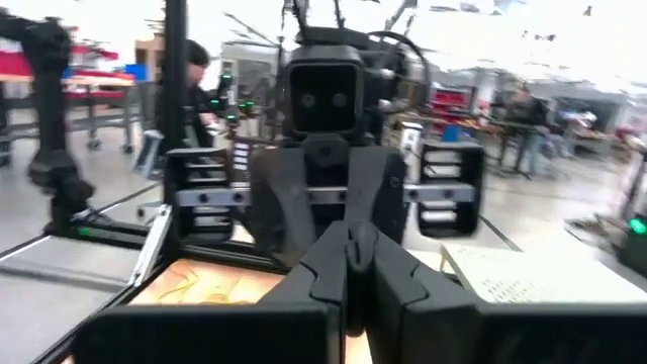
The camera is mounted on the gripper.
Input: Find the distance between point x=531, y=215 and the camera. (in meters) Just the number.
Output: 3.651
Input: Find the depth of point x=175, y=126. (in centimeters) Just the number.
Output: 58.8
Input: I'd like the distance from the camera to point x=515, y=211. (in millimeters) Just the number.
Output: 3742
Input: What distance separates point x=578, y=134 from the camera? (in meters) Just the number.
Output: 4.556
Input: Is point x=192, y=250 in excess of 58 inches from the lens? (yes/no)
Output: no
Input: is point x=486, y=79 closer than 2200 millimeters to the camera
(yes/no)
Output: no
